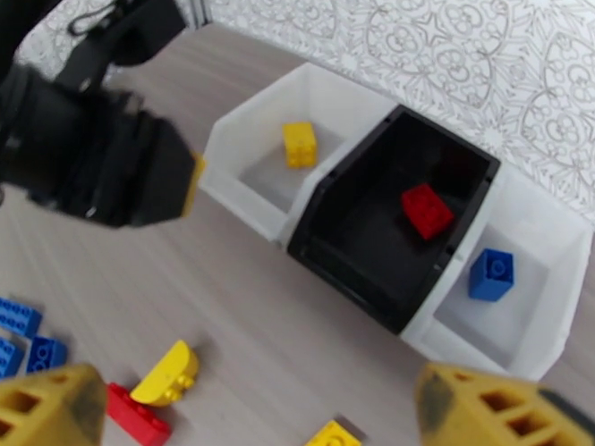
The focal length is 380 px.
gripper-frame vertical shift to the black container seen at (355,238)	down 102 millimeters
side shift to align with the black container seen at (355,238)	right 85 millimeters
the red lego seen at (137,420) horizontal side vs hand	left
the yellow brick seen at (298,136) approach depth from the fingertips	329 millimeters
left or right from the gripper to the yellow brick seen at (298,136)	right
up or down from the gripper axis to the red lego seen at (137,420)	down
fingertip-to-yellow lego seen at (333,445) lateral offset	right 50 millimeters
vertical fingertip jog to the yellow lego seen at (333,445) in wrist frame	down 182 millimeters
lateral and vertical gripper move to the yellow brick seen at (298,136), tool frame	right 35 millimeters; down 31 millimeters
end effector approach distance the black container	238 millimeters
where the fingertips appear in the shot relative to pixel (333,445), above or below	above
